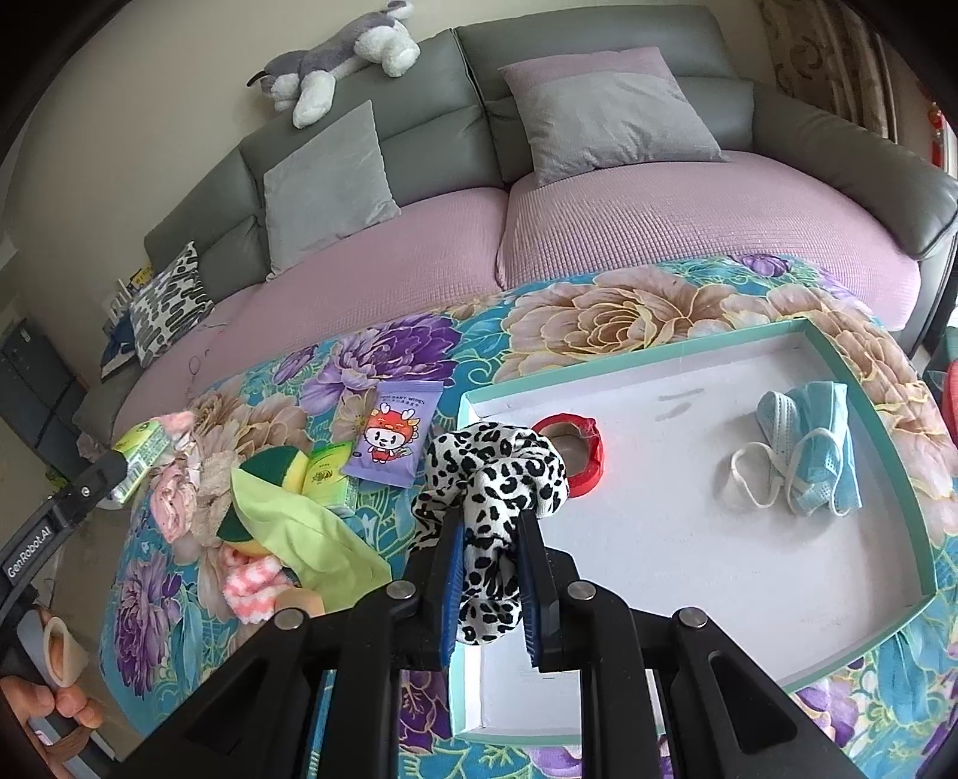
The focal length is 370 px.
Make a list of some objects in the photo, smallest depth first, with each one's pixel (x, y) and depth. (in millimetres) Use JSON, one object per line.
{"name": "white shallow box", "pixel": [664, 529], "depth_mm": 191}
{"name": "red tape roll", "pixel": [581, 483], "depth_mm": 214}
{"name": "light green cloth", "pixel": [328, 559], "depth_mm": 249}
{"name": "green tissue pack", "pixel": [324, 483], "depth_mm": 274}
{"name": "purple snack packet", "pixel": [388, 450], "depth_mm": 276}
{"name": "gray pillow", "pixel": [335, 187], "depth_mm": 700}
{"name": "gray pillow", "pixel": [238, 260], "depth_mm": 948}

